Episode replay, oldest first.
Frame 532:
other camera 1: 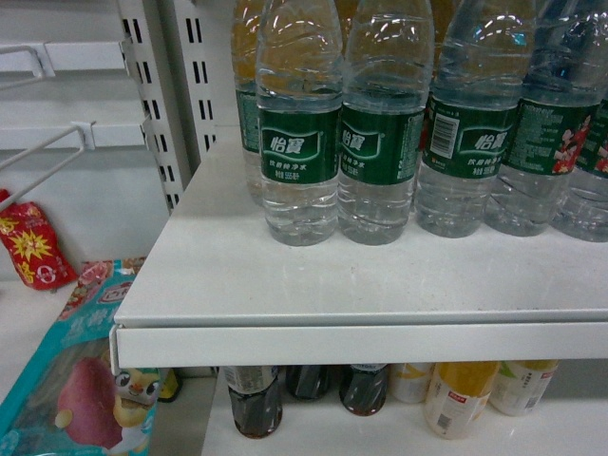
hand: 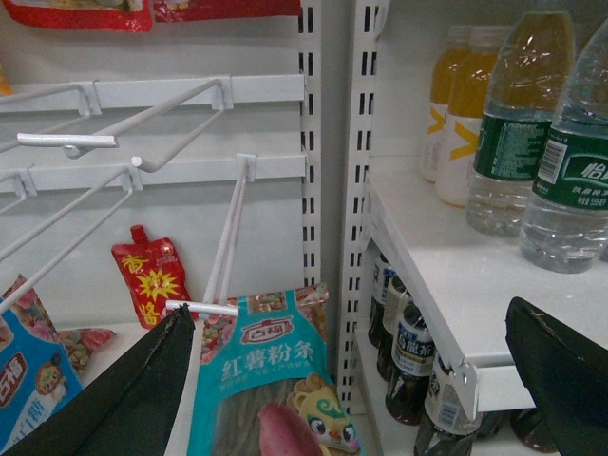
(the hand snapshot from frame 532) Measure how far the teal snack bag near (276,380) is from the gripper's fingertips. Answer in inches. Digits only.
15.6
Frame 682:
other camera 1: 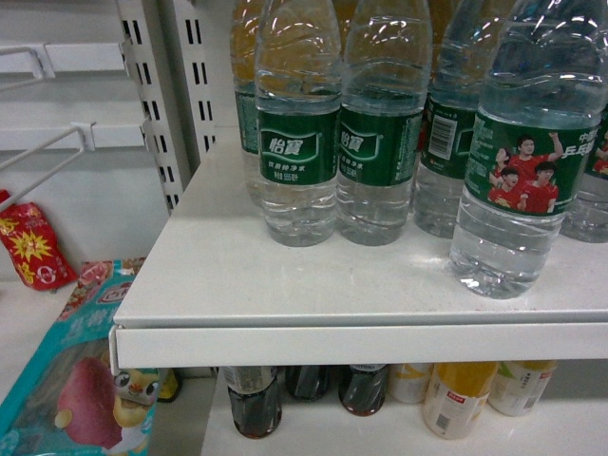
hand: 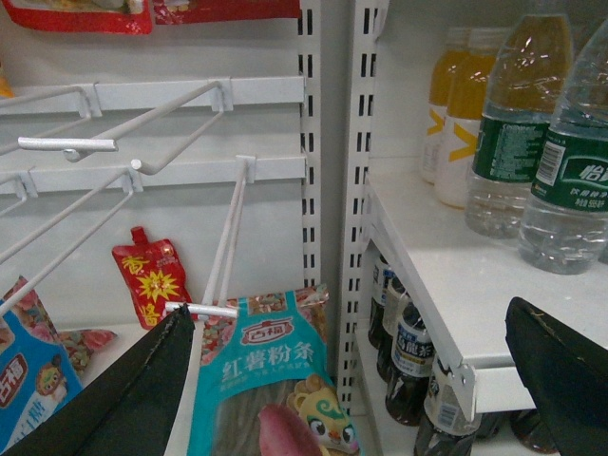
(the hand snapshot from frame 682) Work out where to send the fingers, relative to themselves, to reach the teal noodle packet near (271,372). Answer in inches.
left 2.5, then down 12.4, then forward 9.8
